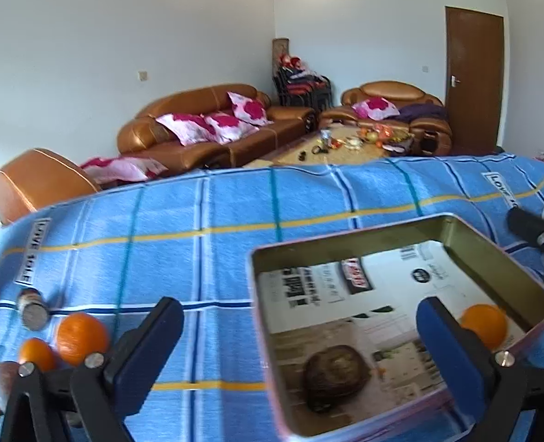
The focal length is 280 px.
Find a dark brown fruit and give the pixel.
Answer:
(336, 373)

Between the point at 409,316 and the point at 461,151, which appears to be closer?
the point at 409,316

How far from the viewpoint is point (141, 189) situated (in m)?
0.310

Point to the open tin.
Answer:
(537, 296)

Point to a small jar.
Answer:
[33, 310]

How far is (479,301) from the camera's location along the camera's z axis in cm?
18.5

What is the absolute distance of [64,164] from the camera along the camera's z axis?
86.7 cm

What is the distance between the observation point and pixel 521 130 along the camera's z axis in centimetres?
237.1

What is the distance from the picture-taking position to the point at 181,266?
0.834 feet

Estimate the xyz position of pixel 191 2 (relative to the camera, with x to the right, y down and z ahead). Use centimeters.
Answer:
(-95.4, -238.0, 232.3)

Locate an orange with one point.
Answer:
(484, 326)

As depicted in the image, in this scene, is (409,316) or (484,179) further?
(484,179)

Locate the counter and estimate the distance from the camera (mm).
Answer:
(214, 217), 284 mm

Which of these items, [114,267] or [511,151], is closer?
[114,267]

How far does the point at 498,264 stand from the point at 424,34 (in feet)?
13.656

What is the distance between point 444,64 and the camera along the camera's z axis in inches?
114.27

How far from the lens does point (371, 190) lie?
29.6cm

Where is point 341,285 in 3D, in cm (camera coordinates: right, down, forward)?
(5.8, 5.4, 22.8)

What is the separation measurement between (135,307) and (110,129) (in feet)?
7.864

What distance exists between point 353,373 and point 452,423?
75 mm

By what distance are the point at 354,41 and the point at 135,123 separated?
3.161m

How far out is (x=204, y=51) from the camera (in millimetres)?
2730
